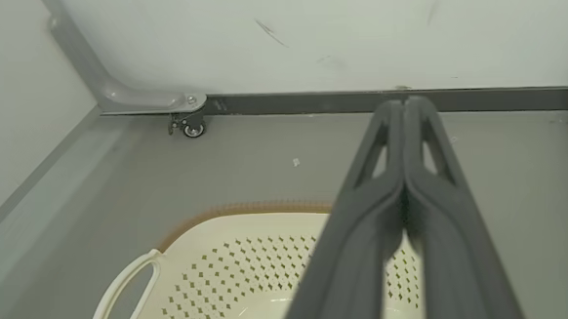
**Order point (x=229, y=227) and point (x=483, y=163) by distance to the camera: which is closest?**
Point (x=229, y=227)

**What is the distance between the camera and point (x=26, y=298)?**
Around 77.2 cm

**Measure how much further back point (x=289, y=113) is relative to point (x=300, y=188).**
Around 12.0 cm

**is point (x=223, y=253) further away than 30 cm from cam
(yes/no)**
Yes

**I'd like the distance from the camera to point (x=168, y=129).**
Around 93.9 cm

